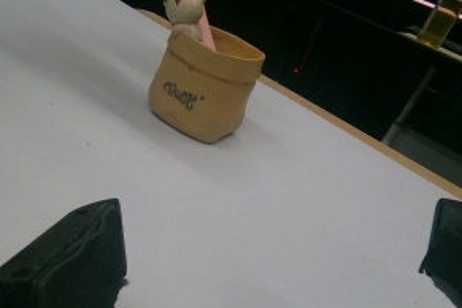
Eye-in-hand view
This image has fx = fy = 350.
1. Is the breadth of the tan sack-shaped pot smaller than 2 in? (Y/N)
N
2. Which one is farther, camera-wise: the tan sack-shaped pot or the bottle?
The bottle
